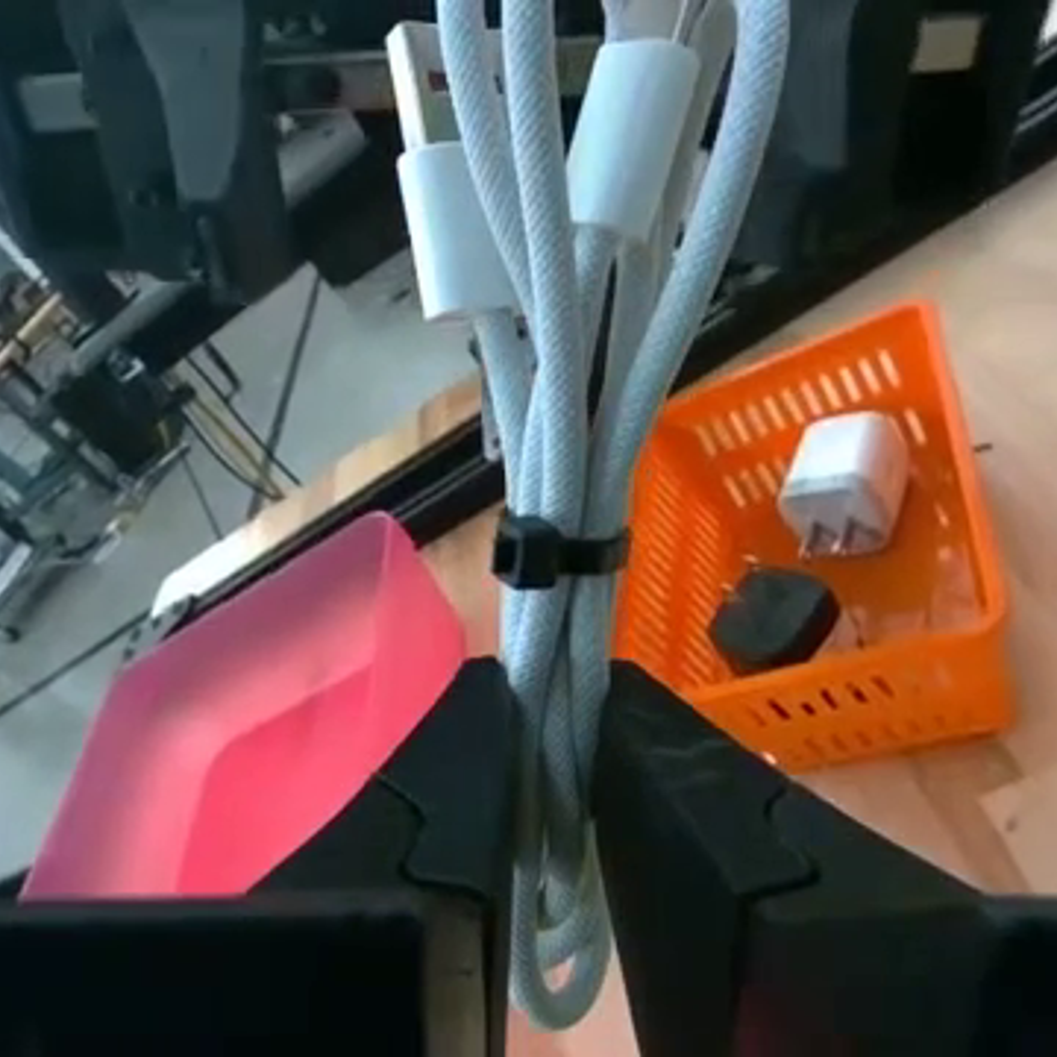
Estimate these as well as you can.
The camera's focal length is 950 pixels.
In three-dimensional space, how far apart are the orange bin at 899,691 and the white charger at 847,485? In centimeters, please. No need to be exact.
About 9 cm.
What depth does the camera see the white charger at? In centimeters, please. No need to be exact.
About 31 cm.
how wide the white charger is? In centimeters, please. No need to be exact.
About 4 cm.
